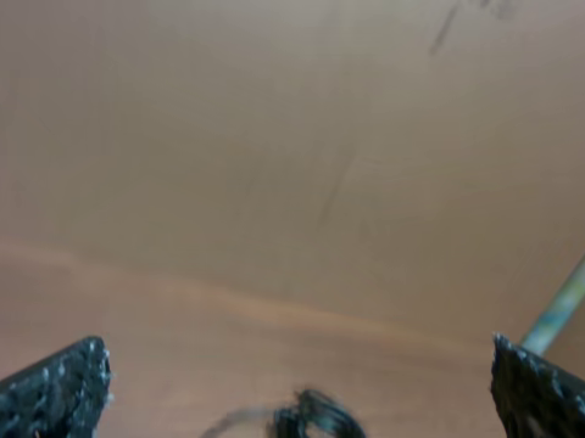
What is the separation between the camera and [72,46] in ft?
1.74

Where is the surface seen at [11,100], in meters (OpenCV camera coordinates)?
(-0.376, -0.159, 0.539)

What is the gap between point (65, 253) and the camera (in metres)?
0.64

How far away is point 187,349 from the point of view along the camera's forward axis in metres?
0.56

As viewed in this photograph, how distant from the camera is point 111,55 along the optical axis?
0.54 m

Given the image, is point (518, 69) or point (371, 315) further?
point (371, 315)

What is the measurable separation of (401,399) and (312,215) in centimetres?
34.1

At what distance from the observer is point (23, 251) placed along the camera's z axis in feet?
2.02

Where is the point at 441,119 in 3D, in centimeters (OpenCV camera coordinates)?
(26.8, -17.8, 70.1)

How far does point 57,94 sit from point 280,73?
0.31 m

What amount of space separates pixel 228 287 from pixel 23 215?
0.34 metres

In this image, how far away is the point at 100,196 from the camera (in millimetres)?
618

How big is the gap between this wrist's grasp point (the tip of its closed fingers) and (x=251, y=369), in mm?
510

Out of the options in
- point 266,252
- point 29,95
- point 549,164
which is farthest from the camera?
point 549,164

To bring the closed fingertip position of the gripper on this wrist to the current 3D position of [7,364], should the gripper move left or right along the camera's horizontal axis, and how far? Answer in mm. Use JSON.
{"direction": "left", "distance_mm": 311}

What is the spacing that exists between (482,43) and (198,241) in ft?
1.93

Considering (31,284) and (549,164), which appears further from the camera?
(549,164)

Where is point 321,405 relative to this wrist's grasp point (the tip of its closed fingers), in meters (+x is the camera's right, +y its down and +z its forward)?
(0.037, 0.223, 0.445)

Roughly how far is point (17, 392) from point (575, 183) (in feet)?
3.35

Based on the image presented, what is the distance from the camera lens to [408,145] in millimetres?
708

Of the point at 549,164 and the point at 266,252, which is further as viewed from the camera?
the point at 549,164

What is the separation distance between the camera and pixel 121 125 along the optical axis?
1.918ft

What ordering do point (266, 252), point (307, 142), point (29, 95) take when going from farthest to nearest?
point (266, 252) > point (307, 142) > point (29, 95)

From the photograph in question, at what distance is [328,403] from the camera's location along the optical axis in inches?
21.78

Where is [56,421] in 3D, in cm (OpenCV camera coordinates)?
(-4.8, 4.1, 8.1)

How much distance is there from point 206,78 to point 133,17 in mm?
119

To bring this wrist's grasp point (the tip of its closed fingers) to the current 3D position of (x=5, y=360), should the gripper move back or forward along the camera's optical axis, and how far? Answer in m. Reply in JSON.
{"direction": "forward", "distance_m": 0.345}
